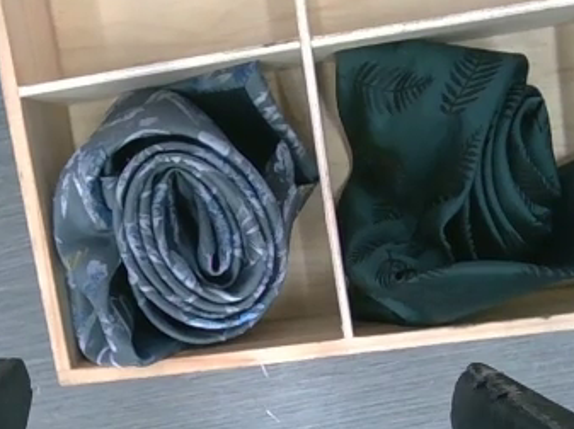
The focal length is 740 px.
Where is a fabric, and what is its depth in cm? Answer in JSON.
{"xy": [476, 222], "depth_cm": 25.4}
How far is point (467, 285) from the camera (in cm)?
24.9
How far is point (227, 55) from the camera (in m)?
0.260
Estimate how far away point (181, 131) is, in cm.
25.4
